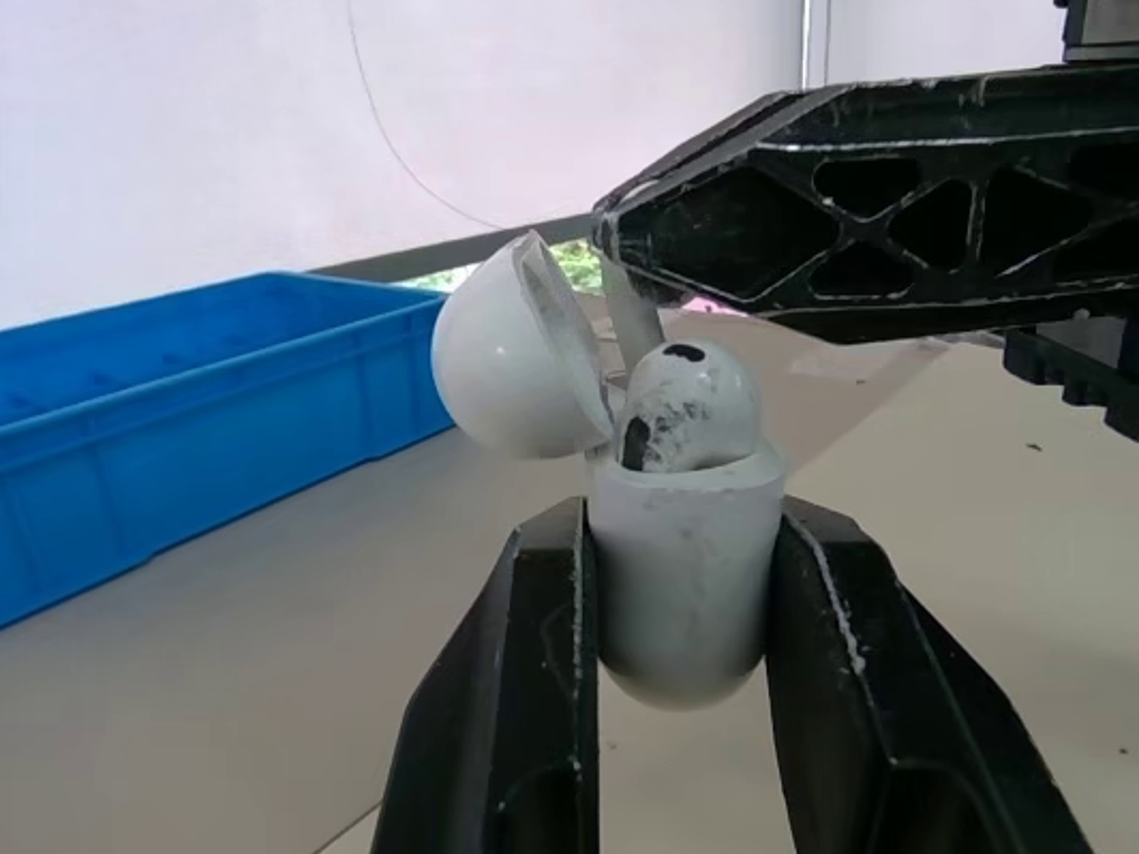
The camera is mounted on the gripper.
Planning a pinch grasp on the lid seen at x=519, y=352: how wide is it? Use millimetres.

Maybe 16 millimetres.

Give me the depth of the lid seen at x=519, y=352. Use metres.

I'd estimate 0.079 metres.

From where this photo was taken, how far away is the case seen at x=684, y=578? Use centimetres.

It's about 7.9 centimetres away.

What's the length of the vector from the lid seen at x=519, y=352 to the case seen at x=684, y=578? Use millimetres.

That's roughly 26 millimetres.

